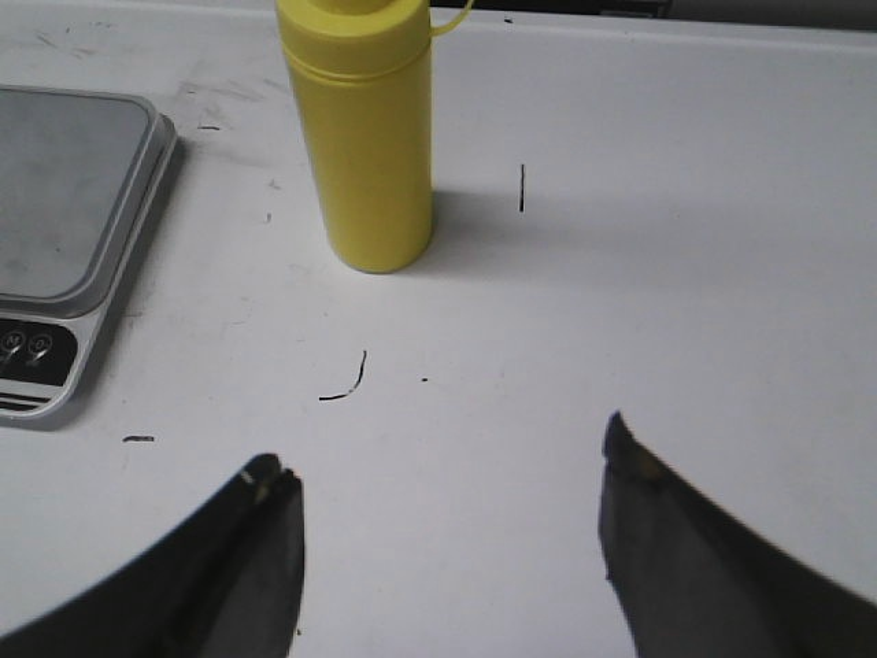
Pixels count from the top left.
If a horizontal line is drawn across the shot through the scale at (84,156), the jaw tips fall below it.
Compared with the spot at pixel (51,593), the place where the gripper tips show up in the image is higher.
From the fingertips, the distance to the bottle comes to 19.4 cm.
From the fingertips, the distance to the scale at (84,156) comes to 35.4 cm.
